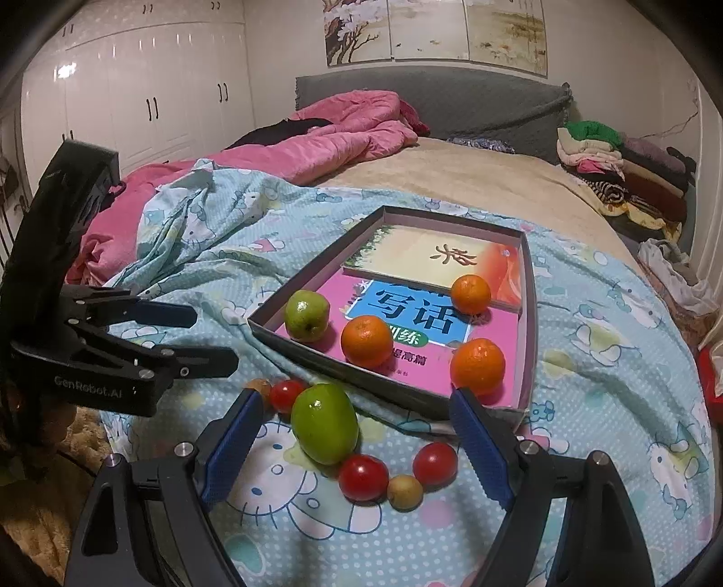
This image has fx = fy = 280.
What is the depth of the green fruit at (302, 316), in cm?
23.2
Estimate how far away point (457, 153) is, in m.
1.091
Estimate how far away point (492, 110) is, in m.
1.321
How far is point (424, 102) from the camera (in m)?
1.492
